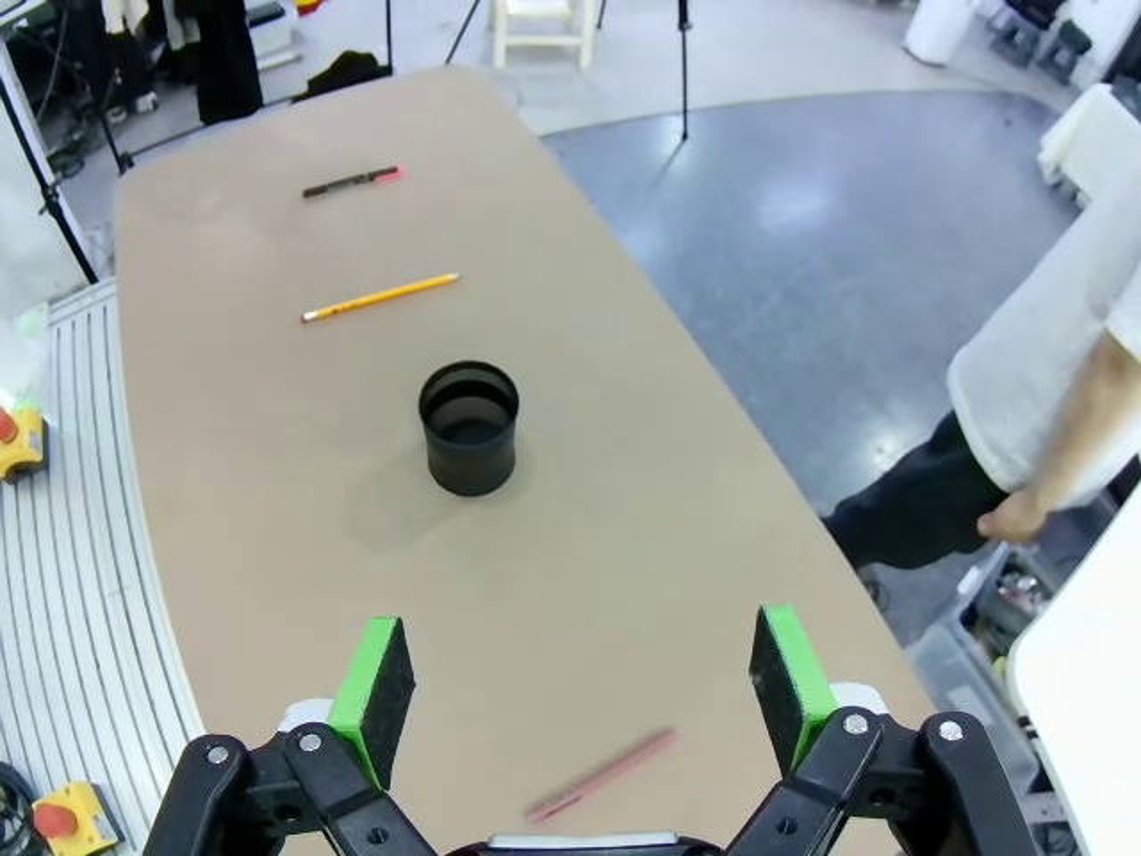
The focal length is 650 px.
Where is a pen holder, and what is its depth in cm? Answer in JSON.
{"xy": [469, 402], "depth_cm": 57.2}
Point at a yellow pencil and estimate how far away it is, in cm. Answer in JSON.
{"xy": [450, 277], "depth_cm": 70.3}
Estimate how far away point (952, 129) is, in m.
2.933
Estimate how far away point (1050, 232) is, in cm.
260.0
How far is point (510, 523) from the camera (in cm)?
57.8
